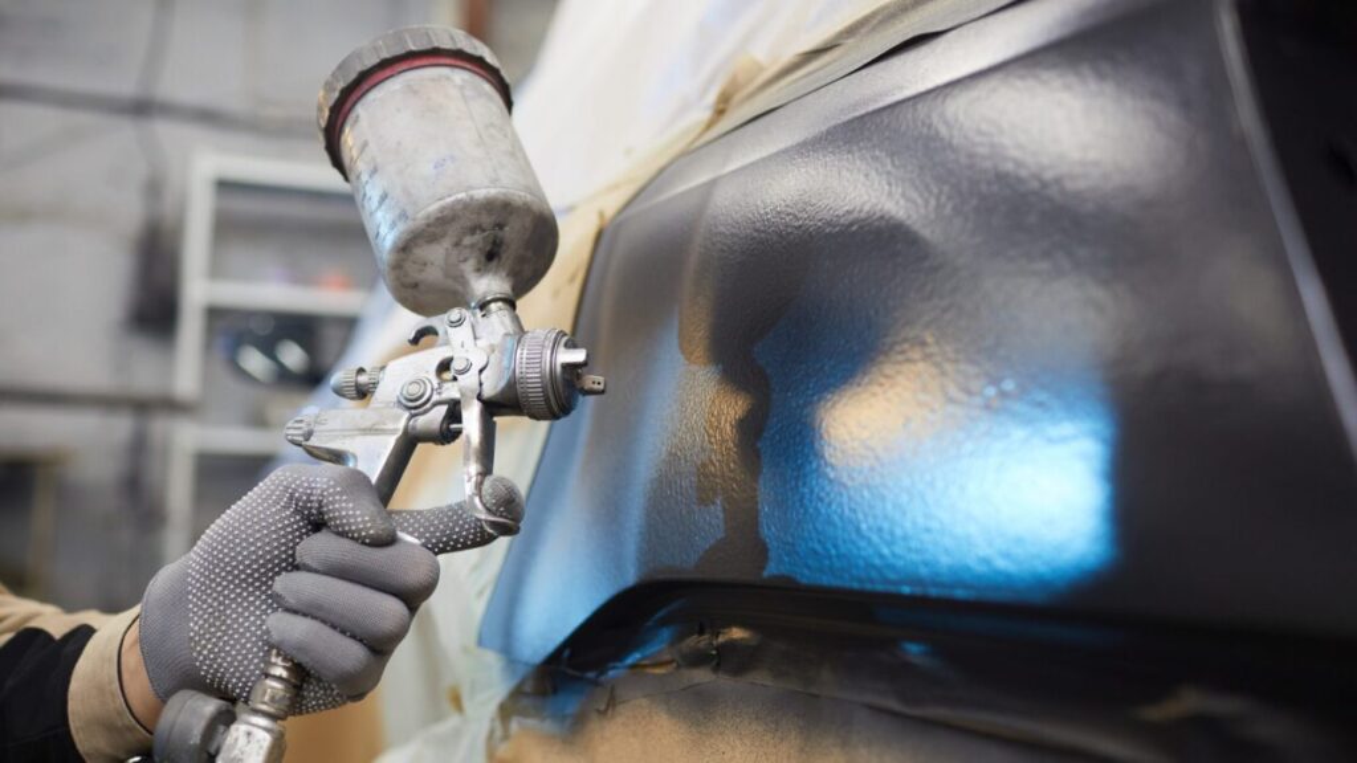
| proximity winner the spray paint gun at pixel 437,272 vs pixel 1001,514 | Pixel 1001,514 |
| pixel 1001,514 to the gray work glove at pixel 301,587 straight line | 30 centimetres |
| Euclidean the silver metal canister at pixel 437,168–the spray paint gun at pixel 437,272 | 5 centimetres |
